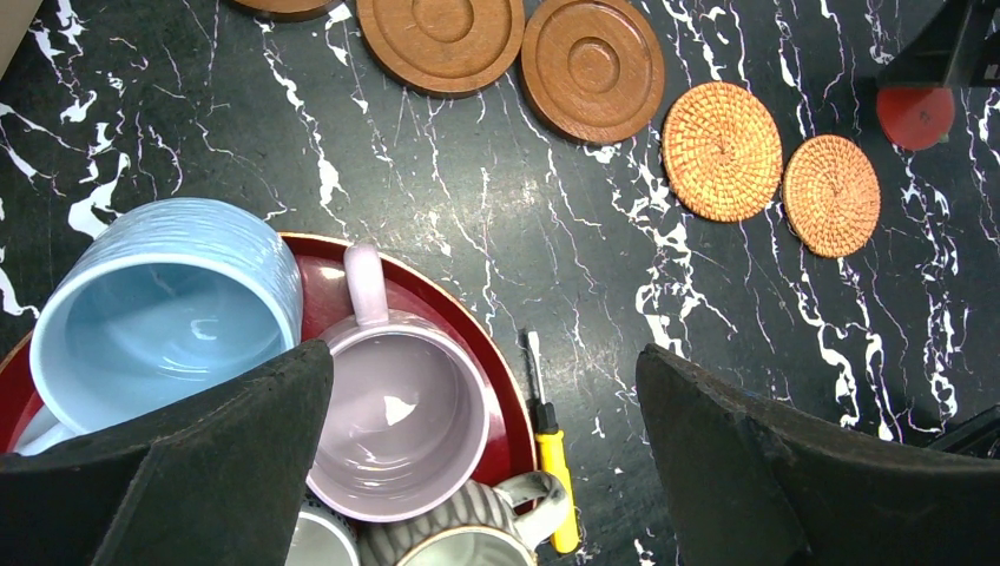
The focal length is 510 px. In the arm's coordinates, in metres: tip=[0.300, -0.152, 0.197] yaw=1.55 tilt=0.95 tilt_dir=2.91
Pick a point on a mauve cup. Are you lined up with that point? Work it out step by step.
Mauve cup: pixel (407, 421)
Going straight down, the gripper lands at: (429, 334)
Error right in the image ≈ -0.004 m
Error up in the image ≈ -0.050 m
Image right, in the arm's axes = (cos(yaw), sin(yaw)) = (cos(1.55), sin(1.55)) = (0.021, 1.000)
Image up, in the arm's axes = (-sin(yaw), cos(yaw)) = (-1.000, 0.021)
Move = error right · image right + error up · image up = -0.004 · (0.021, 1.000) + (-0.050) · (-1.000, 0.021) = (0.050, -0.005) m
Target = tip + move = (0.300, -0.152) + (0.050, -0.005) = (0.350, -0.157) m
Distance to move = √(0.050² + (-0.005)²) = 0.050 m
Lined up (within 0.02 m)? 0.050 ≥ 0.02, so no
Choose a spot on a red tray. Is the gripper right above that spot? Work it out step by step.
Red tray: pixel (418, 297)
Going straight down, the gripper lands at: (429, 334)
Error right in the image ≈ 0.006 m, after correcting for the viewing angle (in raw pixels, the point is left of the landing spot)
Error up in the image ≈ 0.019 m
Image right, in the arm's axes = (cos(yaw), sin(yaw)) = (cos(1.55), sin(1.55)) = (0.021, 1.000)
Image up, in the arm's axes = (-sin(yaw), cos(yaw)) = (-1.000, 0.021)
Move = error right · image right + error up · image up = 0.006 · (0.021, 1.000) + 0.019 · (-1.000, 0.021) = (-0.019, 0.006) m
Target = tip + move = (0.300, -0.152) + (-0.019, 0.006) = (0.281, -0.146) m
Distance to move = √((-0.019)² + 0.006²) = 0.01992 m
Lined up (within 0.02 m)? 0.01992 < 0.02, so yes
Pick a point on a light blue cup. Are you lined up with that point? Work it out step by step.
Light blue cup: pixel (171, 311)
Going straight down, the gripper lands at: (429, 334)
Error right in the image ≈ -0.127 m
Error up in the image ≈ 0.010 m
Image right, in the arm's axes = (cos(yaw), sin(yaw)) = (cos(1.55), sin(1.55)) = (0.021, 1.000)
Image up, in the arm's axes = (-sin(yaw), cos(yaw)) = (-1.000, 0.021)
Move = error right · image right + error up · image up = -0.127 · (0.021, 1.000) + 0.010 · (-1.000, 0.021) = (-0.013, -0.127) m
Target = tip + move = (0.300, -0.152) + (-0.013, -0.127) = (0.287, -0.279) m
Distance to move = √((-0.013)² + (-0.127)²) = 0.128 m
Lined up (within 0.02 m)? 0.128 ≥ 0.02, so no
